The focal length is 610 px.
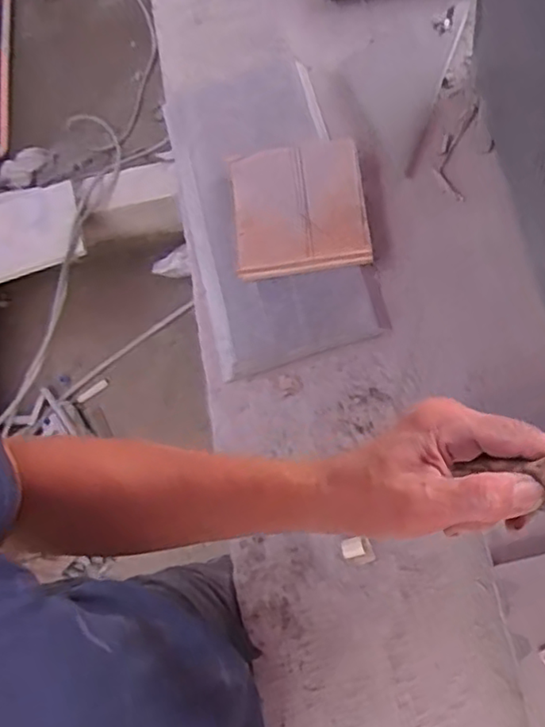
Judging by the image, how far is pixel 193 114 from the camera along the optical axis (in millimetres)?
966

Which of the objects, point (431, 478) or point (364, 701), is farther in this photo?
point (364, 701)

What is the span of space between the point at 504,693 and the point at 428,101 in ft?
2.580

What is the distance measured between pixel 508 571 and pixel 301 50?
0.811m

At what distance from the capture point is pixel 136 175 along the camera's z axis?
68.24 inches

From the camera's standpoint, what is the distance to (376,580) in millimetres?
679

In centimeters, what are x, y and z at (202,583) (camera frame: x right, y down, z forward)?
(-7.0, 25.5, 71.5)

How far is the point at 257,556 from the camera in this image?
0.722m

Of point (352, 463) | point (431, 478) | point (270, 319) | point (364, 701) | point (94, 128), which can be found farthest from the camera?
point (94, 128)

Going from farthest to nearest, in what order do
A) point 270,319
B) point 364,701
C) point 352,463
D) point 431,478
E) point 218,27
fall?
point 218,27 > point 270,319 > point 364,701 > point 352,463 > point 431,478

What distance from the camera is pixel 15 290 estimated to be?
1.805 m

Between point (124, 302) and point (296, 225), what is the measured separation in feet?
3.673

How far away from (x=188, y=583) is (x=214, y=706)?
0.297 metres

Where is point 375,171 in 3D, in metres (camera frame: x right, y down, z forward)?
(0.156, -0.268, 0.869)

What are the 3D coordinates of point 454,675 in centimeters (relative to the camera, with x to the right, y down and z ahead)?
(20.2, 34.4, 62.2)

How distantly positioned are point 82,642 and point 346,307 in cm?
54.1

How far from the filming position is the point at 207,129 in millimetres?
943

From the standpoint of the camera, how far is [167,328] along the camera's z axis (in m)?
1.820

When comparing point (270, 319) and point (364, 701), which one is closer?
point (364, 701)

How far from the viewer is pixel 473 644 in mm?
626

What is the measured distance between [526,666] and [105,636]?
1.370 ft

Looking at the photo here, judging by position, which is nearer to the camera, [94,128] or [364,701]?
[364,701]

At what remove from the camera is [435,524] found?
0.289 metres
